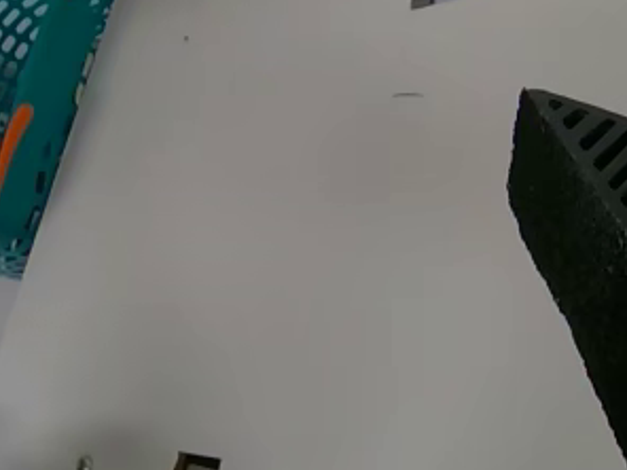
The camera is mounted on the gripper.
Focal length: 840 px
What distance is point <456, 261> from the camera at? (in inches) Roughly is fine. About 19in
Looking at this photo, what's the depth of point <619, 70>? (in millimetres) About 464mm
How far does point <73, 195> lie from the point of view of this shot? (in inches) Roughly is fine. About 29in
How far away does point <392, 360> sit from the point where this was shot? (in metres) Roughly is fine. About 0.49m
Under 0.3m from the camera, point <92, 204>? Nope
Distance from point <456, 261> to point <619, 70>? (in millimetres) About 141mm
